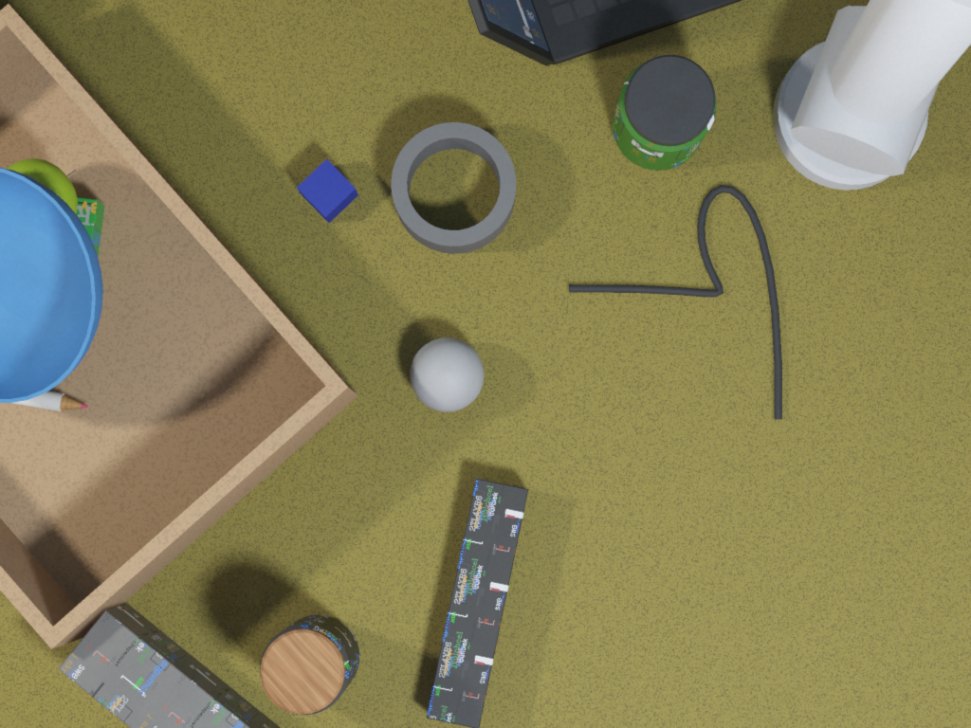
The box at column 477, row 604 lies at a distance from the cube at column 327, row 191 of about 0.36 m.
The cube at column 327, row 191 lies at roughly 1.52 m from the camera.
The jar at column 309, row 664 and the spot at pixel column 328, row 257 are 0.35 m apart.
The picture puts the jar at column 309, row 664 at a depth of 1.39 m.
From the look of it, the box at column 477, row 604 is 1.49 m from the camera.
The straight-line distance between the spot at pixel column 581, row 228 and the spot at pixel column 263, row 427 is 0.31 m.
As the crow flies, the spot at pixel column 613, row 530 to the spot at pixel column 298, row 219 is 0.37 m.
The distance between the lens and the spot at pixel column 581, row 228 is 1.56 m.
